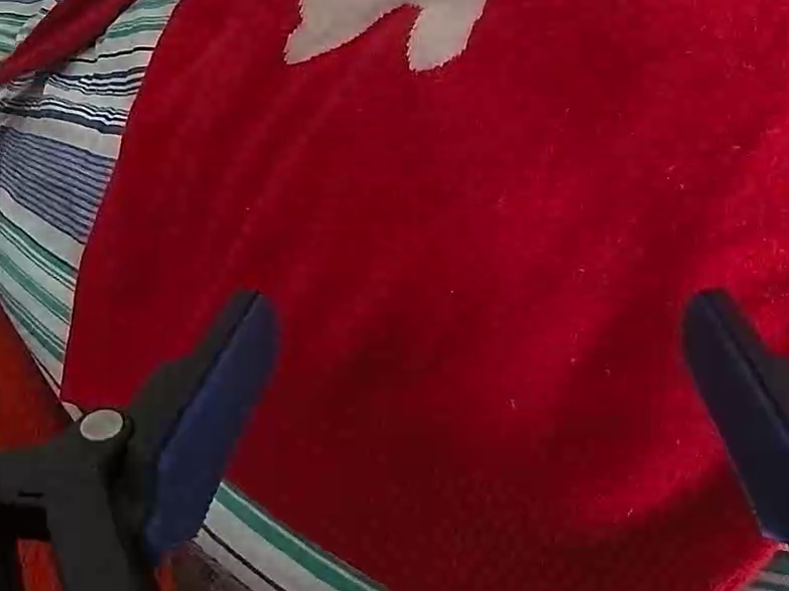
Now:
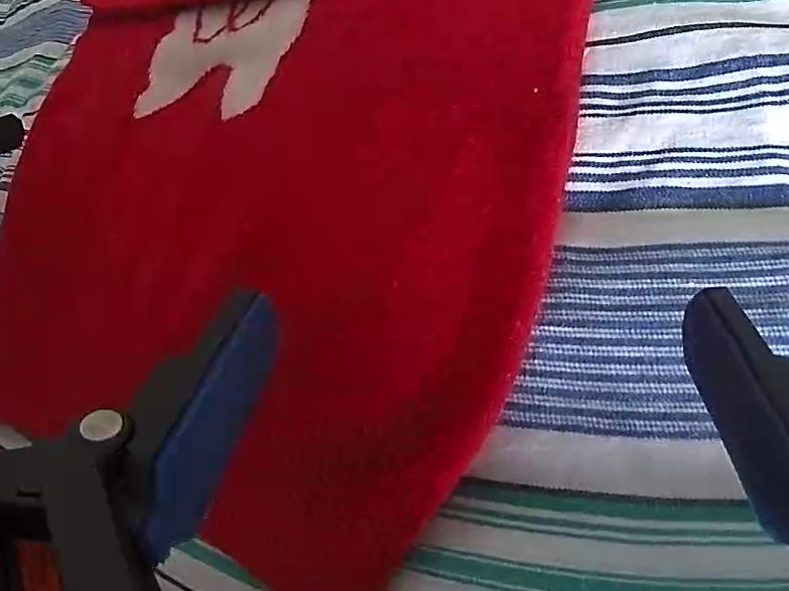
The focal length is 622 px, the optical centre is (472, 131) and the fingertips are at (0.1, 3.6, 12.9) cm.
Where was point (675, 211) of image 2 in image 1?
out of view
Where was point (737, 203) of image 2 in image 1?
out of view
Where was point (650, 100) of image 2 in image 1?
out of view
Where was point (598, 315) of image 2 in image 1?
out of view
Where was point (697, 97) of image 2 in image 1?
out of view
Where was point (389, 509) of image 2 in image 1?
[666, 582]
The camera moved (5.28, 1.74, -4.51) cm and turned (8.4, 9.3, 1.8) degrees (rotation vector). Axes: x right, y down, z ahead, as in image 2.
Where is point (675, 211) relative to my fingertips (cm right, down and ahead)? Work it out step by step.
Same point in image 1: out of view, so can't triangulate
Depth ≈ 17.0 cm
Right of the camera ≈ 5.8 cm
Down from the camera ≈ 2.3 cm
Offset = (right, down, depth) - fingertips = (5.8, 2.3, 17.0) - (0.1, 3.6, 12.9) = (5.7, -1.3, 4.1) cm
Is that point where the fingertips would close? no
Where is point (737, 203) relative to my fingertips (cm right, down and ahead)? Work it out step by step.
Same point in image 1: out of view, so can't triangulate
Depth ≈ 16.4 cm
Right of the camera ≈ 7.5 cm
Down from the camera ≈ 2.0 cm
Offset = (right, down, depth) - fingertips = (7.5, 2.0, 16.4) - (0.1, 3.6, 12.9) = (7.4, -1.6, 3.5) cm
Is that point where the fingertips would close? no
